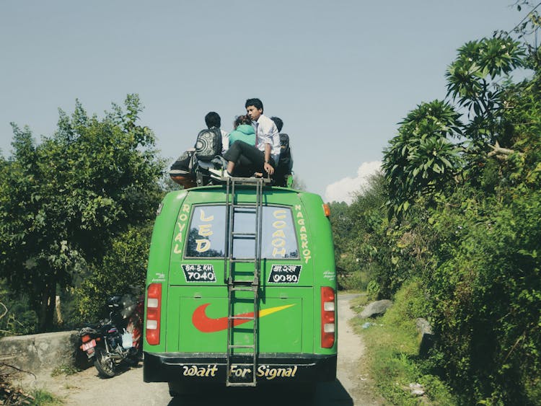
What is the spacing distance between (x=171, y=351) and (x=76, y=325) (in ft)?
34.2

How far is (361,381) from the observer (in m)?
8.52

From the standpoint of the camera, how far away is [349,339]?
45.6 feet

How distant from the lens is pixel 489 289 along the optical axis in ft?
18.8

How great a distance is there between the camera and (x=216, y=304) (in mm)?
5672

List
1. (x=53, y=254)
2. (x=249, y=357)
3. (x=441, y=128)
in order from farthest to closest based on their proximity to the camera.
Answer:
(x=53, y=254) → (x=441, y=128) → (x=249, y=357)

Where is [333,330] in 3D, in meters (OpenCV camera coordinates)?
(0.68, 1.38, 5.71)

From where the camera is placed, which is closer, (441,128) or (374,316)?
(441,128)

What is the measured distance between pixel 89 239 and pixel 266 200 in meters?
7.58

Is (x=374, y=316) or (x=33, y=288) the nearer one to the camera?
(x=33, y=288)

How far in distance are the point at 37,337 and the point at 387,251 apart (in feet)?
40.9

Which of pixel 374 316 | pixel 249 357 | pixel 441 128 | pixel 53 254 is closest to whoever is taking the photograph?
pixel 249 357

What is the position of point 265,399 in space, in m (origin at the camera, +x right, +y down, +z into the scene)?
(-0.07, 2.64, 7.10)

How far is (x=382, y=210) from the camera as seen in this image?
28.8ft

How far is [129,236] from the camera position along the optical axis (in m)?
15.7

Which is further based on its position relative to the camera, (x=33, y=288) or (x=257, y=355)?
(x=33, y=288)

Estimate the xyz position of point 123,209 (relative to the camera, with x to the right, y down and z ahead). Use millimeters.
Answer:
(-3440, 152, 12398)

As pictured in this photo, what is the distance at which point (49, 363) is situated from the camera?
27.7ft

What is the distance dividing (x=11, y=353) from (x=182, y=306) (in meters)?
4.00

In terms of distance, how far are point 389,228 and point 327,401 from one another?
234 inches

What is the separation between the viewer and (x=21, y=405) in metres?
5.82

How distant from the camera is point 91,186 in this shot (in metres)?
11.5

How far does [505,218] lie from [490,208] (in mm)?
941
